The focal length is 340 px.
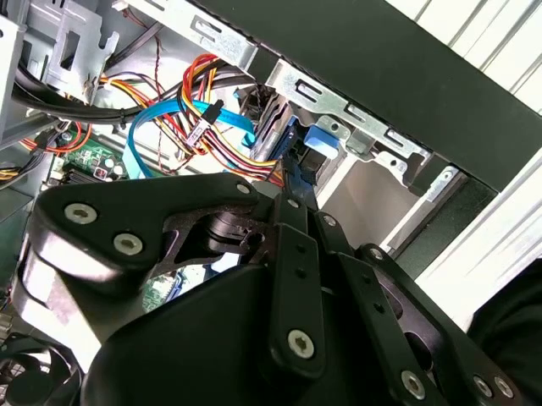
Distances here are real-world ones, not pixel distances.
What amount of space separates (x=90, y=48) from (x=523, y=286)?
75.0 cm

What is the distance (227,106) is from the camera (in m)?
0.30

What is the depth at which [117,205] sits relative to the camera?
7.7 centimetres

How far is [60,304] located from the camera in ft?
0.22

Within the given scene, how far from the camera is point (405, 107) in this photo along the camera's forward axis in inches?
5.57

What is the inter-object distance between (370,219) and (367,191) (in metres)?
0.03

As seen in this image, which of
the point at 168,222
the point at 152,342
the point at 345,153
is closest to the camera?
the point at 152,342

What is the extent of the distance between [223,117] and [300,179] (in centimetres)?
7.8

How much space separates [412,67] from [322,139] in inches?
1.89

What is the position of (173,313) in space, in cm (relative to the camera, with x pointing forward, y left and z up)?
(6.6, 1.9, -2.2)

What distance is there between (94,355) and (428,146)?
14.6cm

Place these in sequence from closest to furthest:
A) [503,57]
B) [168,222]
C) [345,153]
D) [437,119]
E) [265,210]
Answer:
[168,222], [265,210], [437,119], [345,153], [503,57]

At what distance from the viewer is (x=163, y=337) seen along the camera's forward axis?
2.39 inches

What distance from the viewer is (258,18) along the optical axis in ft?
0.41

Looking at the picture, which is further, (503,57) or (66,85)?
(503,57)

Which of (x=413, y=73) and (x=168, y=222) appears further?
(x=413, y=73)

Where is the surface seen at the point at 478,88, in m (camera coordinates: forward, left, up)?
(0.138, -0.087, 0.047)

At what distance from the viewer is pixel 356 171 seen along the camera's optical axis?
0.30m

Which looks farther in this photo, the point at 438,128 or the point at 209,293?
the point at 438,128

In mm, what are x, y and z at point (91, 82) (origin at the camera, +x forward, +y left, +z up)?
(242, 130, 86)

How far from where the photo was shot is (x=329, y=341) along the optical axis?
7.7cm

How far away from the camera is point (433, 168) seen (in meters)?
0.16
